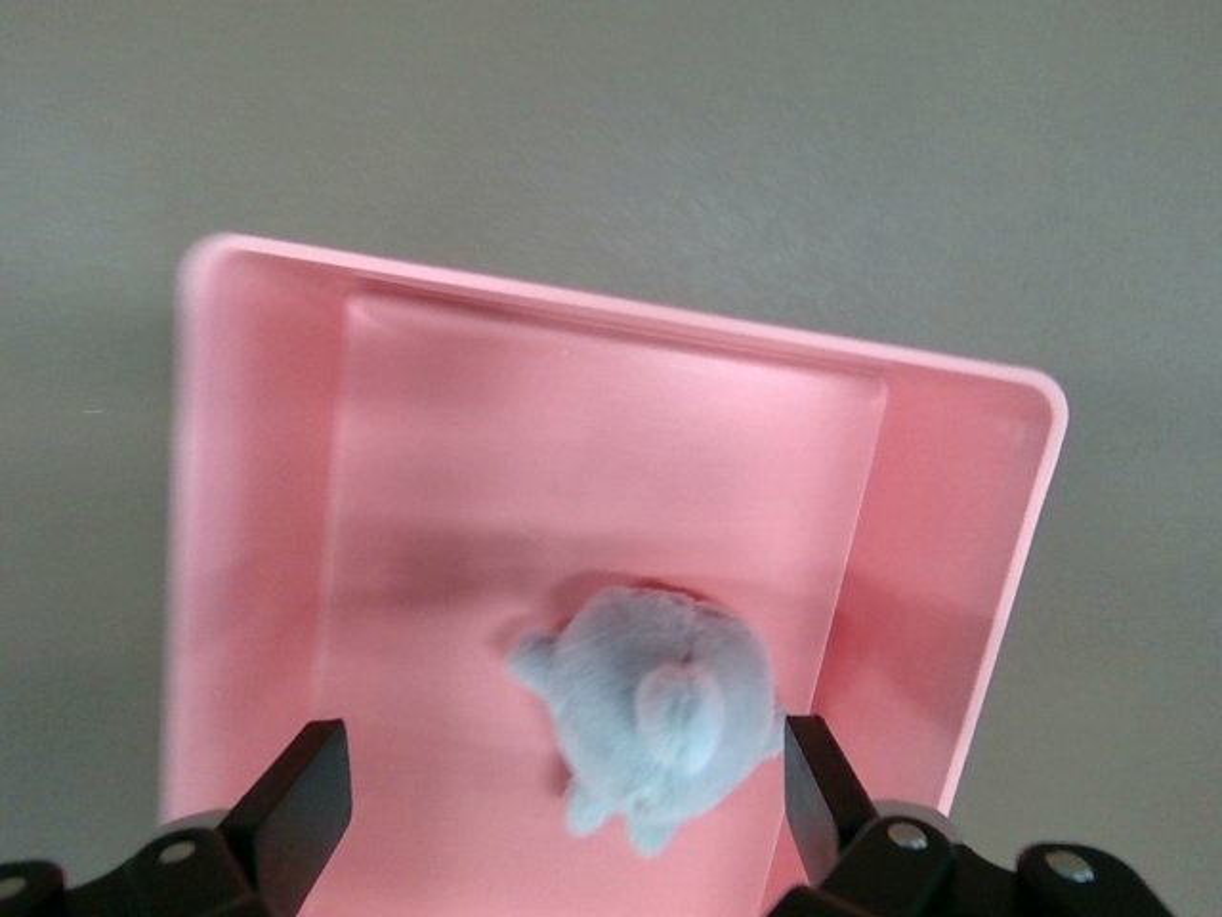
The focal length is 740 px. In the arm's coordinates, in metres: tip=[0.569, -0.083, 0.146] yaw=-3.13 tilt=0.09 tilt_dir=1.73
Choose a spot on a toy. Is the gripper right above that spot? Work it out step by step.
Toy: at (659, 726)
Where the gripper would land: (581, 535)
Offset right in the picture ≈ 0.027 m
Offset up in the picture ≈ -0.050 m
Picture right, in the arm's axes = (cos(yaw), sin(yaw)) = (cos(-3.13), sin(-3.13)) = (-1.000, -0.012)
Picture up, in the arm's axes = (-sin(yaw), cos(yaw)) = (0.012, -1.000)
Move = offset right * picture right + offset up * picture up = 0.027 * (-1.000, -0.012) + (-0.050) * (0.012, -1.000) = (-0.028, 0.050) m
New position = tip + move = (0.569, -0.083) + (-0.028, 0.050) = (0.541, -0.033) m
Length of the move = sqrt((-0.028)^2 + 0.050^2) = 0.057 m
Lined up (within 0.02 m)? 0.057 >= 0.02, so no
